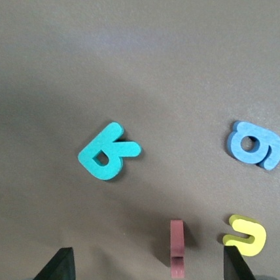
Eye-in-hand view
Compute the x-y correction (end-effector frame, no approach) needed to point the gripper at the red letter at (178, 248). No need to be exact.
Right by 18mm; up by 9mm
